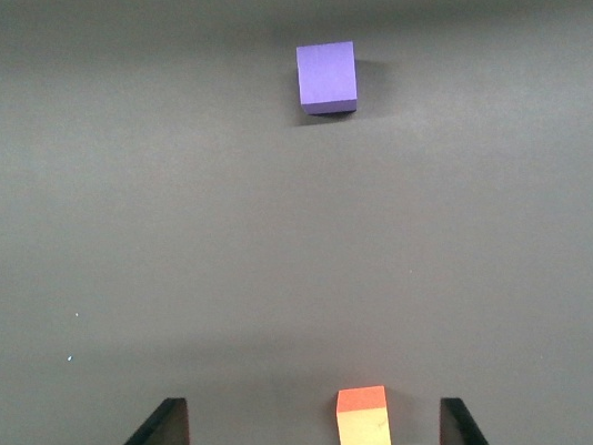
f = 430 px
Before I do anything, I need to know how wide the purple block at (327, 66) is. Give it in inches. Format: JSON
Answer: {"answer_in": 2.5}
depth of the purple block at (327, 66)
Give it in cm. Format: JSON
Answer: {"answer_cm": 48.3}
